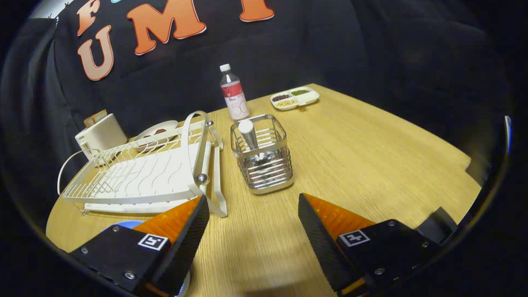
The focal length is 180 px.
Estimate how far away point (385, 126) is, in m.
0.29
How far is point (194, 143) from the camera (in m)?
0.46
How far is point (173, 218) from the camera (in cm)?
9.9
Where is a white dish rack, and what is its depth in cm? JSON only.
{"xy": [142, 173], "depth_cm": 36.9}
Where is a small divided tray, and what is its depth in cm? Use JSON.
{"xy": [295, 98], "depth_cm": 55.1}
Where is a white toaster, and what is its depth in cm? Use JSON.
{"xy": [100, 135], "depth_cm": 46.2}
